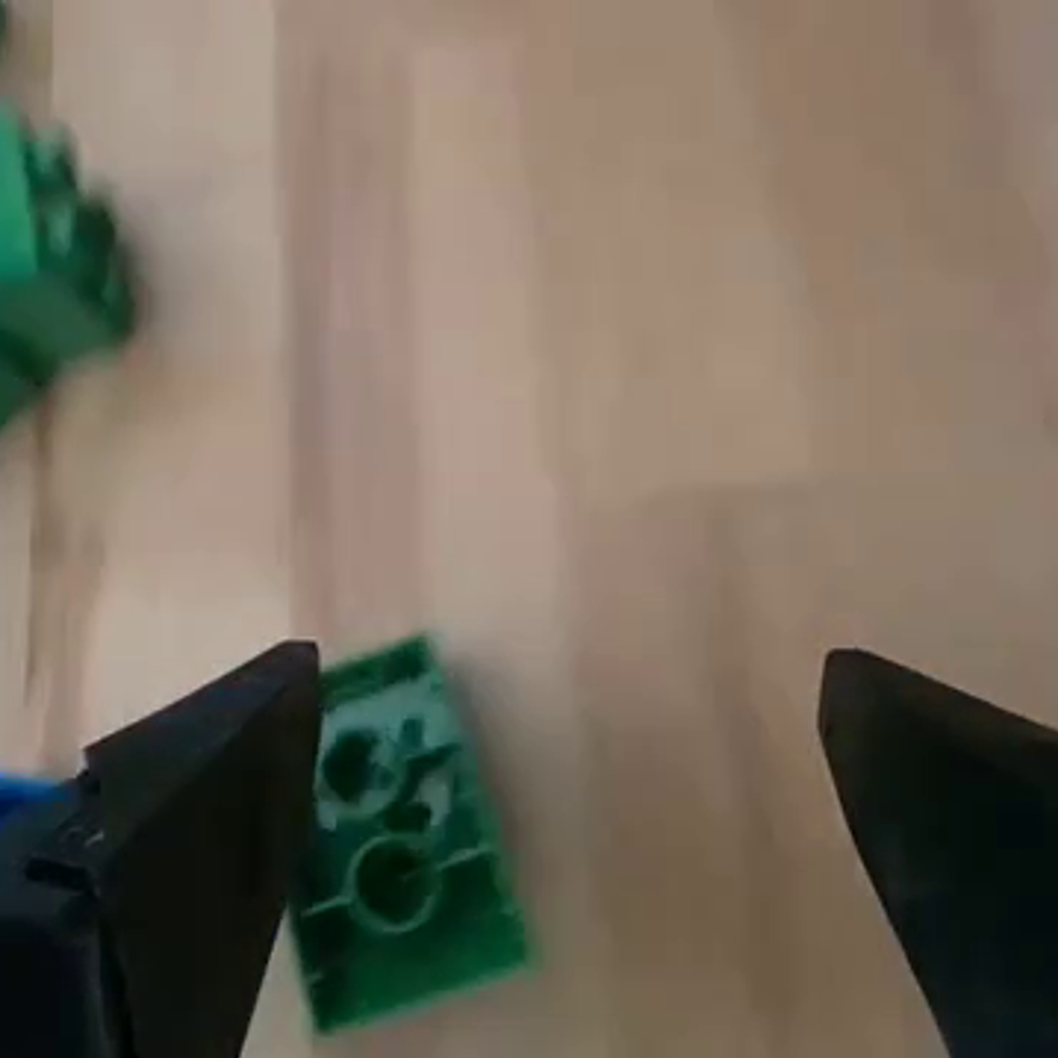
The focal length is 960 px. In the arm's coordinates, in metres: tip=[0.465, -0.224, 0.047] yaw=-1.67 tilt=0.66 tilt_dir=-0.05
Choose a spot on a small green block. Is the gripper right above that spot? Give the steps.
Small green block: at (405, 841)
Where the gripper would land: (558, 748)
Gap right in the picture ≈ -0.023 m
Gap up in the picture ≈ -0.015 m
Picture right, in the arm's axes = (cos(yaw), sin(yaw)) = (cos(-1.67), sin(-1.67)) = (-0.099, -0.995)
Picture up, in the arm's axes = (-sin(yaw), cos(yaw)) = (0.995, -0.099)
Move = gap right × picture right + gap up × picture up = -0.023 × (-0.099, -0.995) + (-0.015) × (0.995, -0.099) = (-0.013, 0.024) m
Target = tip + move = (0.465, -0.224) + (-0.013, 0.024) = (0.452, -0.200) m
Distance to move = √((-0.013)² + 0.024²) = 0.027 m
Lined up (within 0.02 m)? 0.027 ≥ 0.02, so no
